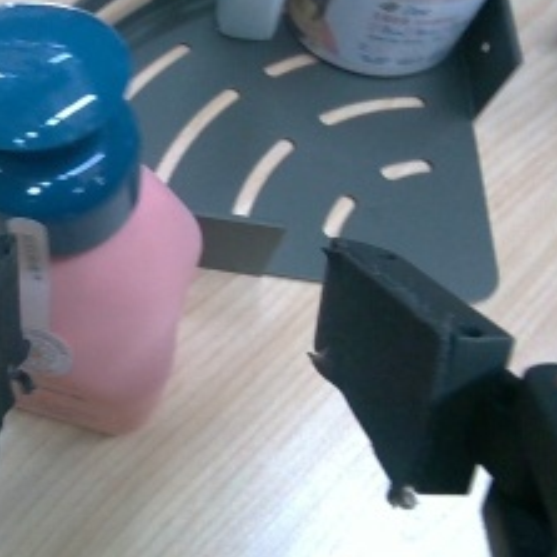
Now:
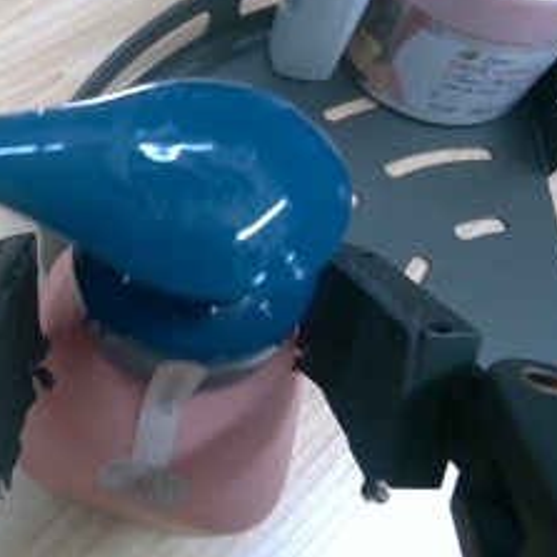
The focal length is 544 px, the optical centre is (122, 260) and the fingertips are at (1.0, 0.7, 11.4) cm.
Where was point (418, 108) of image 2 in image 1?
[351, 61]
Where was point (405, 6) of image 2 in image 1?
out of view
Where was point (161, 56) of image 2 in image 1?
[113, 20]
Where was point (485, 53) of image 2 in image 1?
[403, 4]
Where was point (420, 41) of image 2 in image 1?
out of view
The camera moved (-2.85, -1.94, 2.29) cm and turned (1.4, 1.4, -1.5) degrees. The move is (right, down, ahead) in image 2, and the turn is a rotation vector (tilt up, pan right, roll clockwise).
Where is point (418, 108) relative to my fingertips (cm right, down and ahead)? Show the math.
Same point in image 1: (351, 61)
Lens distortion: small
Without the rotation = (351, 61) rotated by (-1.4, -1.4, 1.5) degrees = (339, 84)
Shift in x = 339 - 418 = -79 px
Pixels from centre = 339 - 122 = 217 px
Depth = (focal length * move right - pixels from centre * move ahead) / shift = (544 * (-2.85) - 217 * 2.29) / (-79) = (-1550.4 - 496.93) / (-79) = -2047.33 / (-79) = 25.9 cm
Right of the camera = (x - centre x) * depth / focal length = (418 - 122) * 25.9 / 544 = 14.1 cm
Down from the camera = (y - centre y) * depth / focal length = (108 - 260) * 25.9 / 544 = -7.2 cm
Offset = (right, down, depth) - fingertips = (14.1, -7.2, 25.9) - (1.0, 0.7, 11.4) = (13.1, -7.9, 14.5) cm
Would the fingertips close on that exact spot? no
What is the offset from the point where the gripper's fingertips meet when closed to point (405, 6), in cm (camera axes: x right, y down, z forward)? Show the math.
Same point in image 1: out of view, so can't triangulate
Depth by eye ~ 23.1 cm
Right of the camera = (x - centre x) * depth / focal length = (405 - 122) * 23.1 / 544 = 12.0 cm
Down from the camera = (y - centre y) * depth / focal length = (6 - 260) * 23.1 / 544 = -10.8 cm
Offset = (right, down, depth) - fingertips = (12.0, -10.8, 23.1) - (1.0, 0.7, 11.4) = (11.0, -11.5, 11.7) cm
Would the fingertips close on that exact spot? no
